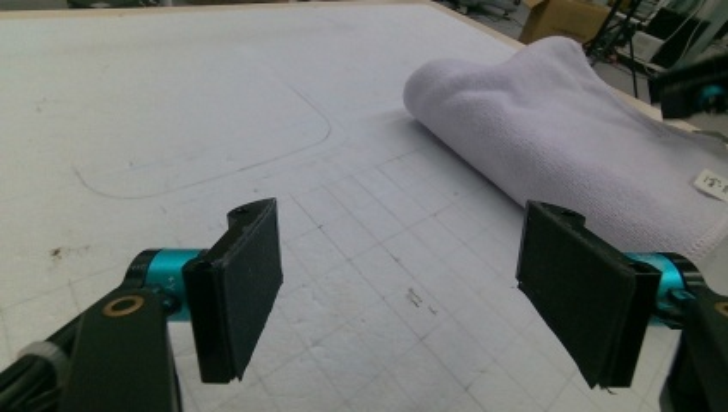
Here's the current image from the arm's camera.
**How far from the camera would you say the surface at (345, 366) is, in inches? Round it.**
Roughly 5 in.

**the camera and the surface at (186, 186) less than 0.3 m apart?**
yes

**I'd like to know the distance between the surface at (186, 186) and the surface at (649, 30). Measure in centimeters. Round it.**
349 cm or so.

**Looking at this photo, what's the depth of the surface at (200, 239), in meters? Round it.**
About 0.16 m.

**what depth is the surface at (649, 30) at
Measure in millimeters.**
Approximately 2650 mm.

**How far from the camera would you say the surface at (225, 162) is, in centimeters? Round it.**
Maybe 20 cm.

